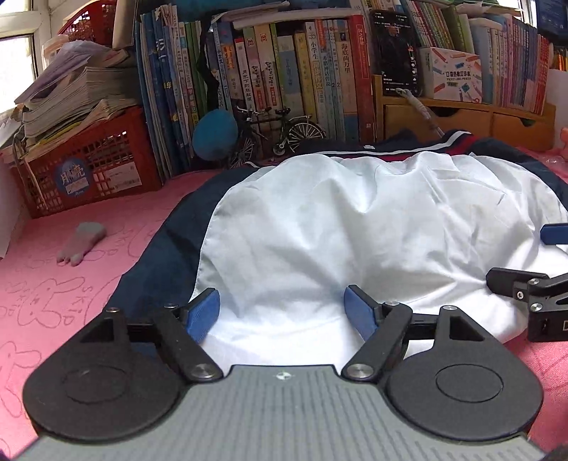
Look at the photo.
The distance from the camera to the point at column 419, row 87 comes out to 36 centimetres.
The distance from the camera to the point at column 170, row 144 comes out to 37 centimetres.
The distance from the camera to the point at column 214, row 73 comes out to 34 centimetres.
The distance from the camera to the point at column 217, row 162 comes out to 38 centimetres.
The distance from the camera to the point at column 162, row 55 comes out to 29 centimetres.
